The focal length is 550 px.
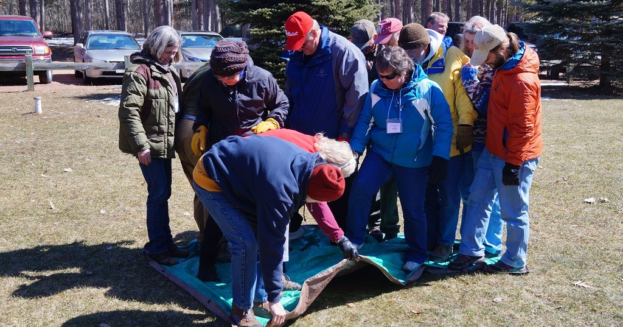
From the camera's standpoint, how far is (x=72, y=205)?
586 centimetres

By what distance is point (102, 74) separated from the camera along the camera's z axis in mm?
15805

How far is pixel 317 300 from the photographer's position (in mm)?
3836

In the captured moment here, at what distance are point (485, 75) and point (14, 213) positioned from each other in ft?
15.5

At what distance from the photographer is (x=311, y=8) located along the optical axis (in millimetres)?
10023

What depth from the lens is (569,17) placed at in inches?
604

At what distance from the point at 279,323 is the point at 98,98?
11482 mm

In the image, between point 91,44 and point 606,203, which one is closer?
point 606,203

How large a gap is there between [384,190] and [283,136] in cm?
197

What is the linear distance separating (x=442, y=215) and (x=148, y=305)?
2346 mm

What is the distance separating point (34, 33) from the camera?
16812mm

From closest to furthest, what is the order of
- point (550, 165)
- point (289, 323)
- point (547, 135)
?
1. point (289, 323)
2. point (550, 165)
3. point (547, 135)

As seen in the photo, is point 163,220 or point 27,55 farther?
point 27,55

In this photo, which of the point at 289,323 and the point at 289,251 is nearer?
the point at 289,323

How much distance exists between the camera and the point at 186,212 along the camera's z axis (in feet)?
19.1

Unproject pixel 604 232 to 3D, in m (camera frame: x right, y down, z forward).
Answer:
(2.66, 0.63, 4.95)

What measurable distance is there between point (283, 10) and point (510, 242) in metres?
7.09

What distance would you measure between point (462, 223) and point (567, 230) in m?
1.38

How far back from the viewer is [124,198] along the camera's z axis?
6.14 metres

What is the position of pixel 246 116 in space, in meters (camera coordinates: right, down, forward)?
(-0.48, -0.35, 4.03)

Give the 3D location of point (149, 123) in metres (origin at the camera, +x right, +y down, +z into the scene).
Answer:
(-1.23, -0.31, 4.15)

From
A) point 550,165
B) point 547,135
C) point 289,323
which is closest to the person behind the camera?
point 289,323

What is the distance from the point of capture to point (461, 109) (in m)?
4.15
